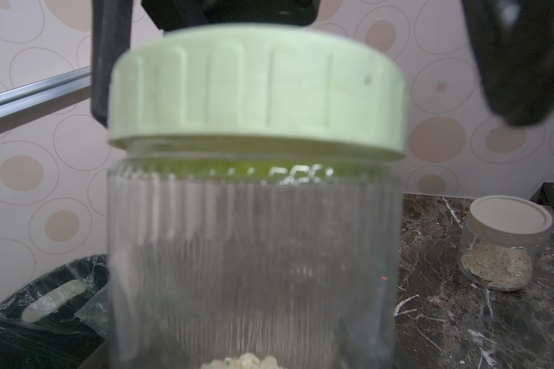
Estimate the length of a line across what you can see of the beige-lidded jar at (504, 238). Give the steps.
Physical size ≈ 13.2 cm
Edges: (492, 288), (515, 197)
Apparent size = sqrt((515 - 492)^2 + (288 - 197)^2) = 94 px
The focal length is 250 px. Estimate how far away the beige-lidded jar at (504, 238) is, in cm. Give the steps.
Depth = focal length * physical size / apparent size = 250 * 13.2 / 94 = 35.1 cm
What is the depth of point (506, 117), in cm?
4.9
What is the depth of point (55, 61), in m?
0.451
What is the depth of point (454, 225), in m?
0.480
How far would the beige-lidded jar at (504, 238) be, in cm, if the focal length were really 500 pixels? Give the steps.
Depth = focal length * physical size / apparent size = 500 * 13.2 / 94 = 70.2 cm
